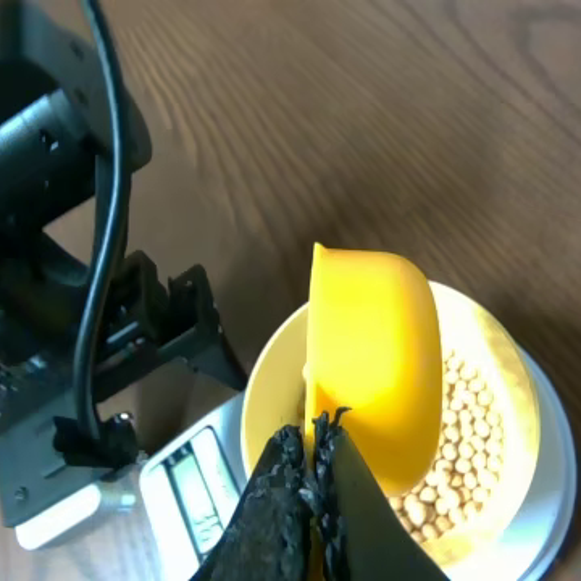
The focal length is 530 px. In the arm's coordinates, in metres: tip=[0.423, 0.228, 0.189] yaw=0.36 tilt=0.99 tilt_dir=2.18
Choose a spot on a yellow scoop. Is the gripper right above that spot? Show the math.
Yellow scoop: pixel (373, 330)
Going straight down, the gripper lands at: (418, 537)
Offset right in the image ≈ 0.016 m (measured in the arm's xy plane; from this camera angle, the point appears left of the landing spot)
Offset up in the image ≈ 0.031 m
Image right, in the arm's axes = (cos(yaw), sin(yaw)) = (cos(0.36), sin(0.36)) = (0.936, 0.352)
Image up, in the arm's axes = (-sin(yaw), cos(yaw)) = (-0.352, 0.936)
Move = offset right × image right + offset up × image up = 0.016 × (0.936, 0.352) + 0.031 × (-0.352, 0.936) = (0.004, 0.035) m
Target = tip + move = (0.423, 0.228) + (0.004, 0.035) = (0.427, 0.263) m
Length of the move = √(0.004² + 0.035²) = 0.035 m
Lined up (within 0.02 m)? 0.035 ≥ 0.02, so no
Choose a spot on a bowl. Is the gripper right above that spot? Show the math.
Bowl: pixel (475, 336)
Going straight down, the gripper lands at: (418, 537)
Offset right in the image ≈ 0.037 m
Offset up in the image ≈ 0.072 m
Image right, in the arm's axes = (cos(yaw), sin(yaw)) = (cos(0.36), sin(0.36)) = (0.936, 0.352)
Image up, in the arm's axes = (-sin(yaw), cos(yaw)) = (-0.352, 0.936)
Move = offset right × image right + offset up × image up = 0.037 × (0.936, 0.352) + 0.072 × (-0.352, 0.936) = (0.009, 0.080) m
Target = tip + move = (0.423, 0.228) + (0.009, 0.080) = (0.432, 0.308) m
Length of the move = √(0.009² + 0.080²) = 0.081 m
Lined up (within 0.02 m)? 0.081 ≥ 0.02, so no
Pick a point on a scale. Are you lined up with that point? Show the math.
Scale: pixel (191, 476)
Going straight down, the gripper lands at: (418, 537)
Offset right in the image ≈ -0.129 m
Offset up in the image ≈ 0.037 m
Image right, in the arm's axes = (cos(yaw), sin(yaw)) = (cos(0.36), sin(0.36)) = (0.936, 0.352)
Image up, in the arm's axes = (-sin(yaw), cos(yaw)) = (-0.352, 0.936)
Move = offset right × image right + offset up × image up = -0.129 × (0.936, 0.352) + 0.037 × (-0.352, 0.936) = (-0.134, -0.011) m
Target = tip + move = (0.423, 0.228) + (-0.134, -0.011) = (0.289, 0.217) m
Length of the move = √((-0.134)² + (-0.011)²) = 0.134 m
Lined up (within 0.02 m)? 0.134 ≥ 0.02, so no
